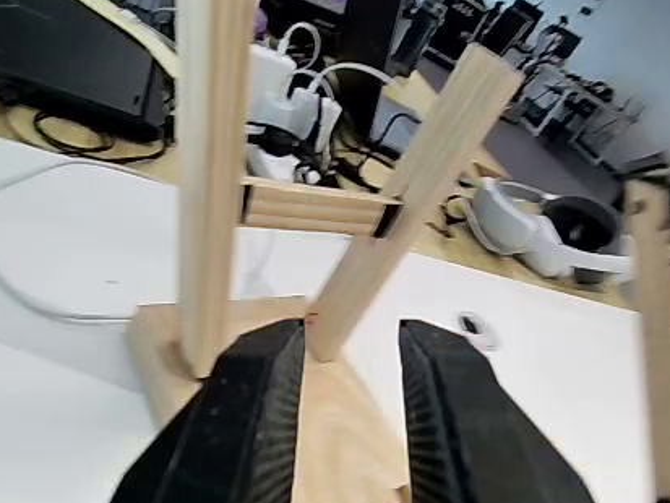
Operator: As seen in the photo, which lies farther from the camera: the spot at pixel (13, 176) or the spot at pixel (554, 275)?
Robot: The spot at pixel (554, 275).
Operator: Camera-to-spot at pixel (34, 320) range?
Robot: 0.311 m.
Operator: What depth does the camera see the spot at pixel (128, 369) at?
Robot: 0.311 m.
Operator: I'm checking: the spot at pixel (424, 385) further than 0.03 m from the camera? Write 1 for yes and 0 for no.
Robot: 1
